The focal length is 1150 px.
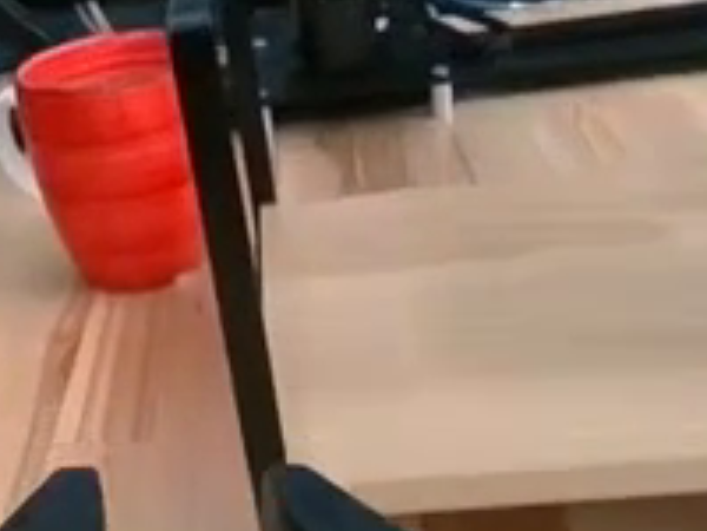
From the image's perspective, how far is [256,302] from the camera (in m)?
0.296

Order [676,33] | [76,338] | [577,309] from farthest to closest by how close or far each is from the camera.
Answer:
[676,33], [76,338], [577,309]

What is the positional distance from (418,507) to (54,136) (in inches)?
9.93

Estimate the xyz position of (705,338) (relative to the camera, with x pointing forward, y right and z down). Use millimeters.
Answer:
(384, 103, 23)

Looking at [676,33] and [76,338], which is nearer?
[76,338]

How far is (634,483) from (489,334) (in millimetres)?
78

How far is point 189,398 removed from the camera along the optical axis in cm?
45.5

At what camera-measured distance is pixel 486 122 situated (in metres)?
0.697

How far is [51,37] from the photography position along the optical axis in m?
0.692

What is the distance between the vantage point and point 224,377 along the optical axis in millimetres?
468

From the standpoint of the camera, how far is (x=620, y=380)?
1.201 feet

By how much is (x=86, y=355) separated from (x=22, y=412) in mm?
47

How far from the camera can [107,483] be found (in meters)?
0.406

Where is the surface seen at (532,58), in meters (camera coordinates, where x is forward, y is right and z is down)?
(0.736, 0.100, -0.122)

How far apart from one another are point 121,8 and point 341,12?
0.392 metres

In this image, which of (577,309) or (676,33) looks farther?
(676,33)

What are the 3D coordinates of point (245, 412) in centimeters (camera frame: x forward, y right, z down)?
(30.9, -3.0, 3.9)

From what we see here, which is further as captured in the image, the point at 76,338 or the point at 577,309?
the point at 76,338

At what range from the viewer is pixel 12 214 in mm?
633

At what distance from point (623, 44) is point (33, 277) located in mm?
393

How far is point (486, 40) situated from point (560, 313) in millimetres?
389

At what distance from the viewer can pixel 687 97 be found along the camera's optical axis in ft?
2.302

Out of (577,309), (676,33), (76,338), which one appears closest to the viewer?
(577,309)
